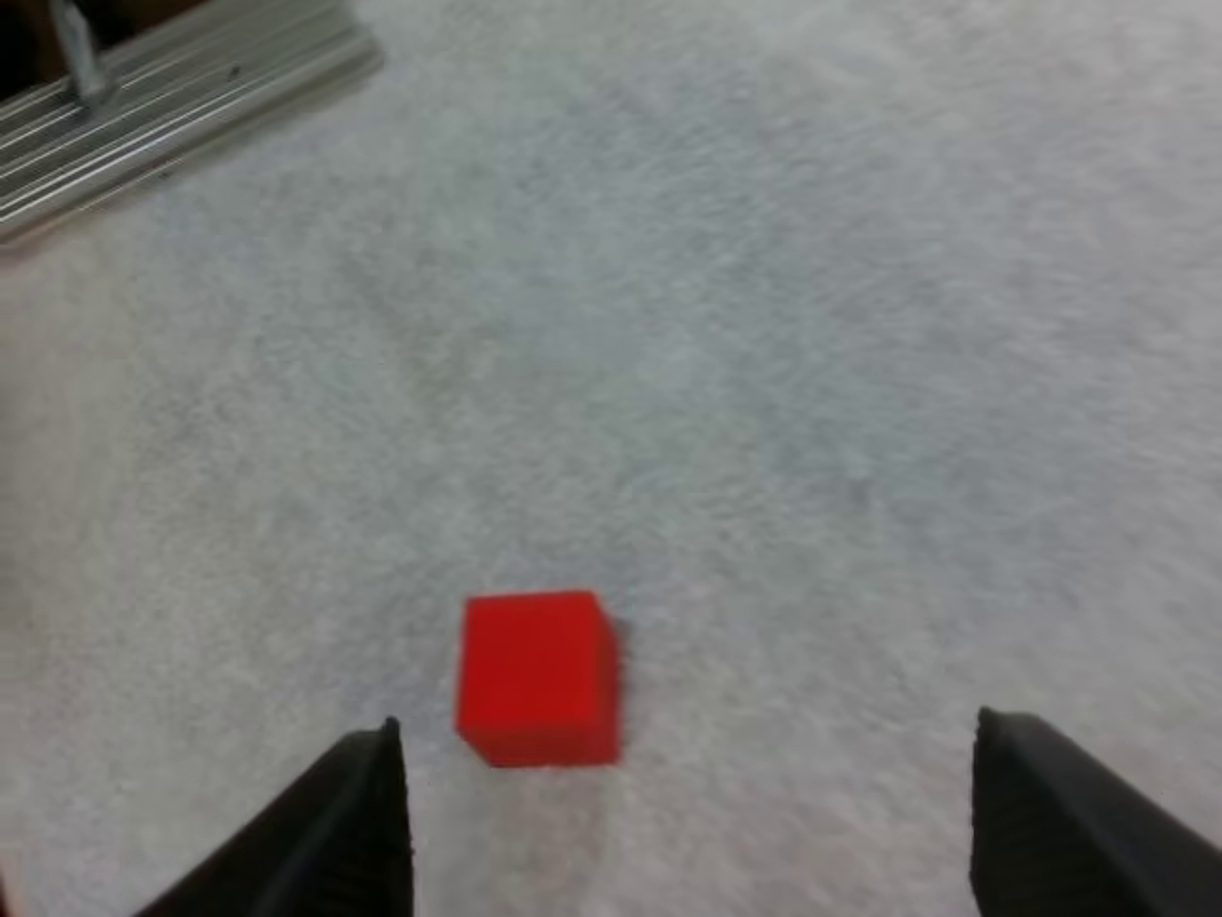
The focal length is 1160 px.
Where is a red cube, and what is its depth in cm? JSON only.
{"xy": [539, 675], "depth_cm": 32.2}
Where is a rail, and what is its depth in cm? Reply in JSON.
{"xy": [172, 77], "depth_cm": 52.3}
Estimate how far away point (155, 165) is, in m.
0.510
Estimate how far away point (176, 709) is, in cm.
37.8
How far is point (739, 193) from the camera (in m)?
0.455
